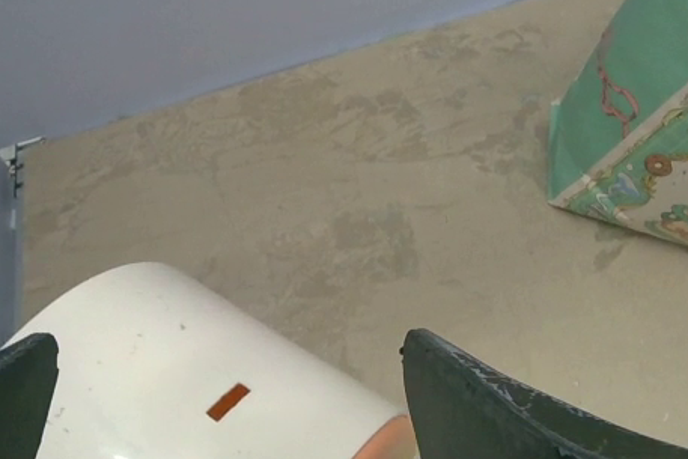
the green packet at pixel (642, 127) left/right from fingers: 28.1 centimeters right
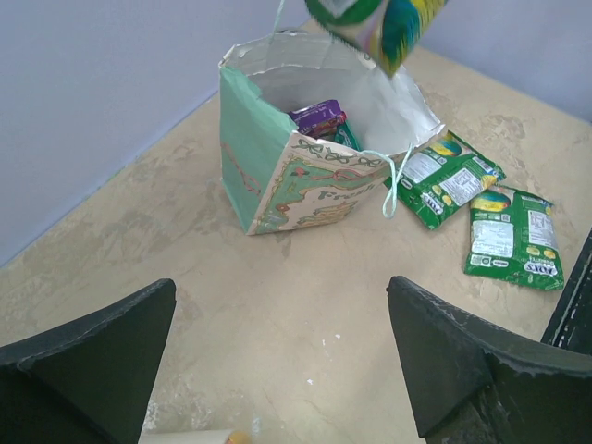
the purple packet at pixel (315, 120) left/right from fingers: 3.0 centimeters right
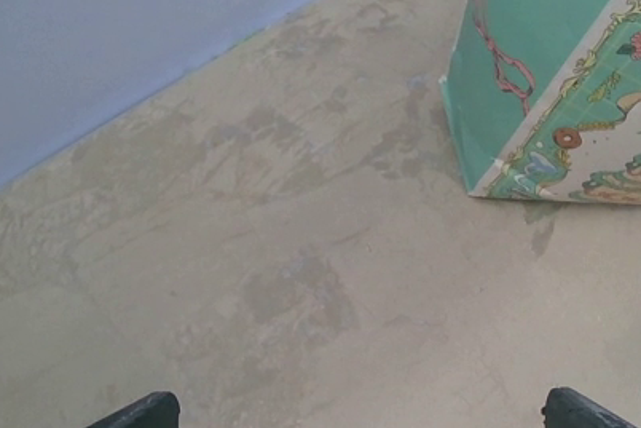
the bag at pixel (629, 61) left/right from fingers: 13.6 centimeters right
